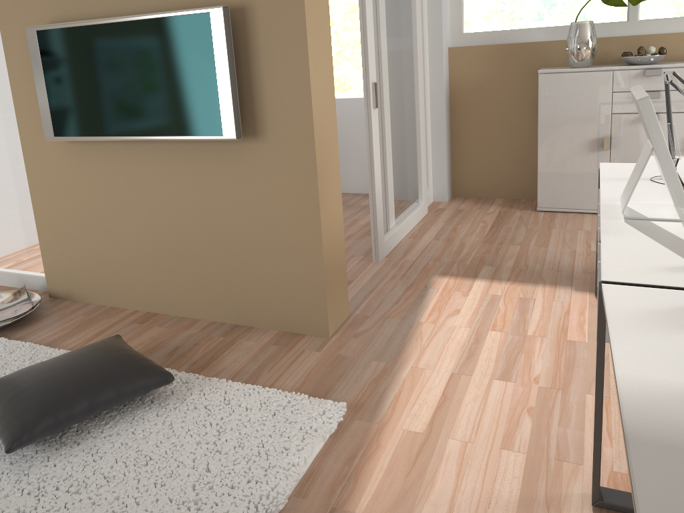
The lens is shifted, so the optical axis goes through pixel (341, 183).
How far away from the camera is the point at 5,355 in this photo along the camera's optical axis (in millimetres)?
2746

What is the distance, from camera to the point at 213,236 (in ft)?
9.60

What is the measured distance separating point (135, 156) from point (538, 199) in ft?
10.0

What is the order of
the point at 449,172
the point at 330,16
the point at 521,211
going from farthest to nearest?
the point at 330,16 > the point at 449,172 > the point at 521,211

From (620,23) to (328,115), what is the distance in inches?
118

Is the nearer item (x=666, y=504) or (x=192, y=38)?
(x=666, y=504)

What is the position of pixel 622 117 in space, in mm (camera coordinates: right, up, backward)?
(2018, 479, -4234)

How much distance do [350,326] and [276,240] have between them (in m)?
0.57

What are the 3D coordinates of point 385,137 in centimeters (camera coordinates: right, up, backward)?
(29, 30, -384)

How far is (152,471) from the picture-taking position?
6.24 feet

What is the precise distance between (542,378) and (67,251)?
260cm

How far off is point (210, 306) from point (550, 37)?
11.2ft

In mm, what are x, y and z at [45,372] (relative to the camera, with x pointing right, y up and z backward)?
(-1108, -706, -2199)

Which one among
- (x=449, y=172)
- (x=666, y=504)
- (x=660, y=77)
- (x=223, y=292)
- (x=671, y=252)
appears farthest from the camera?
(x=449, y=172)

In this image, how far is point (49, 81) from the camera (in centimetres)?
296

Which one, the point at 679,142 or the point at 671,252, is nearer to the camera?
the point at 671,252

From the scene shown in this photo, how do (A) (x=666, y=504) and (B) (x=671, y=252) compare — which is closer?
(A) (x=666, y=504)

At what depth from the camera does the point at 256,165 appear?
8.97 ft

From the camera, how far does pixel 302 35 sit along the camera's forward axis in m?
2.50

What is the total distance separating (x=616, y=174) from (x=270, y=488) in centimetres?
198

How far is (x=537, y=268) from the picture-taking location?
348 cm

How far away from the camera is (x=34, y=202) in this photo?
3.38 meters

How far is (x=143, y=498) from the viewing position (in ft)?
5.84
